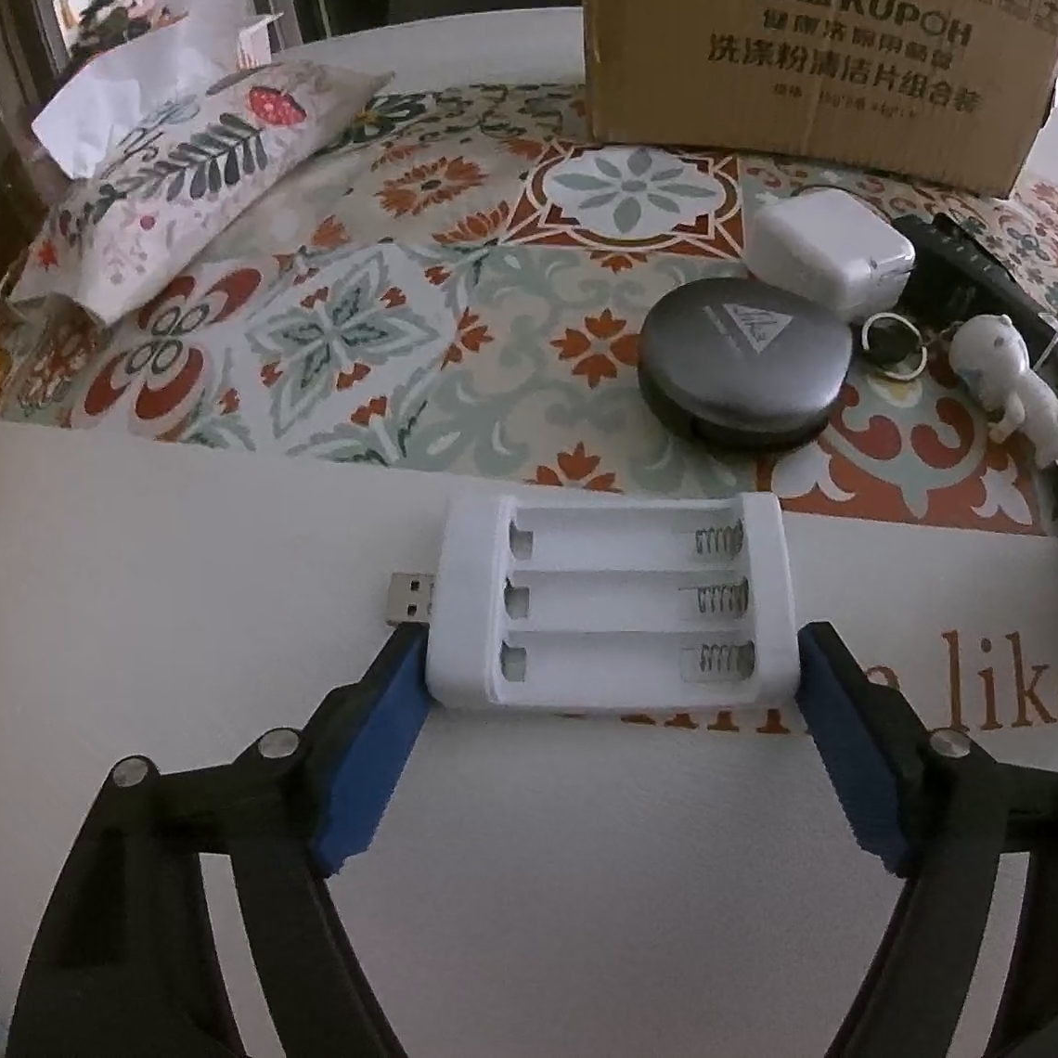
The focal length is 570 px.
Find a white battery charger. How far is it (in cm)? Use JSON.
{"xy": [612, 604], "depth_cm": 12.1}
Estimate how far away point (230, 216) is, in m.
0.21
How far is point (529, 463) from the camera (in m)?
0.15
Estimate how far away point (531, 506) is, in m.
0.13
